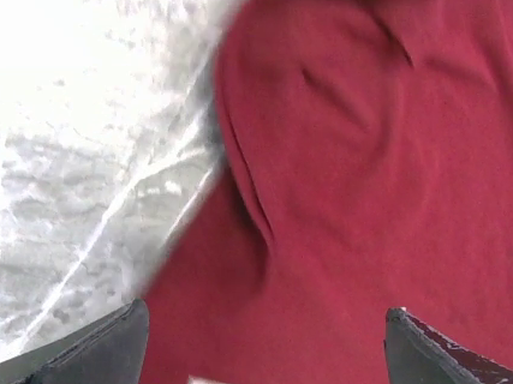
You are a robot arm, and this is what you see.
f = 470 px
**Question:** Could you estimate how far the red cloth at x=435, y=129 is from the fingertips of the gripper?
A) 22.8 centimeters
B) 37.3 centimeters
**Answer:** A

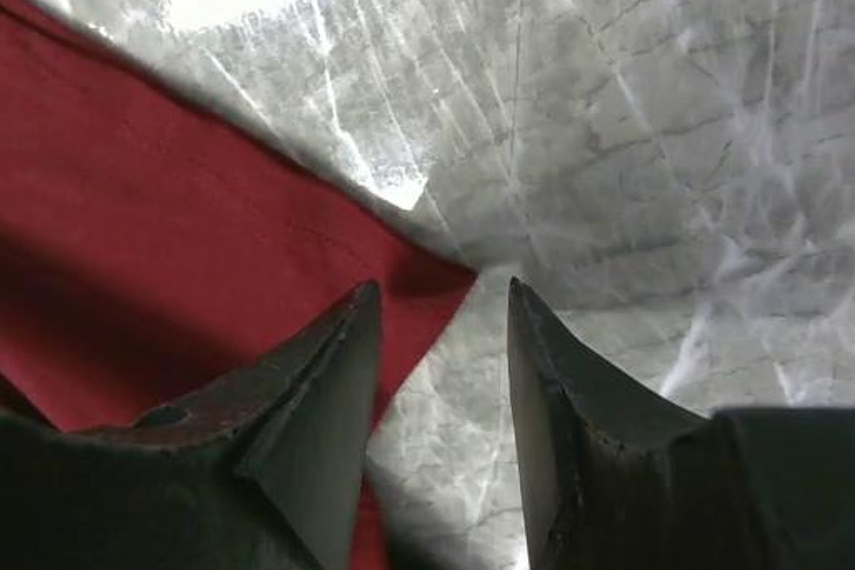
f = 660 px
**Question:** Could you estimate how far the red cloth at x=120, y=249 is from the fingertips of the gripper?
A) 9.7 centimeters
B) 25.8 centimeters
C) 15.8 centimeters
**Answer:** A

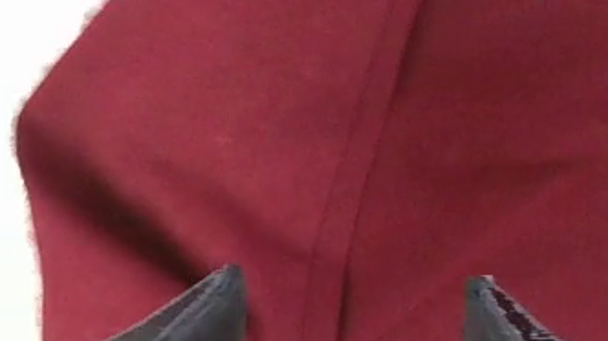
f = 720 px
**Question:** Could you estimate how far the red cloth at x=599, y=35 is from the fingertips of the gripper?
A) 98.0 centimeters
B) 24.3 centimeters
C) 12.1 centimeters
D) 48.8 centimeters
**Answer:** C

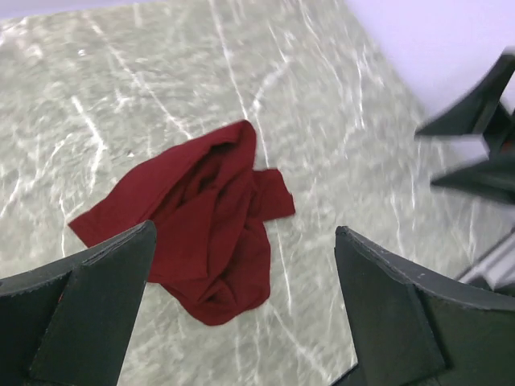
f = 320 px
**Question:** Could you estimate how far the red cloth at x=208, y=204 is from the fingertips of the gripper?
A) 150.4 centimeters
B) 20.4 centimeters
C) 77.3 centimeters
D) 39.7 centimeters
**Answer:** B

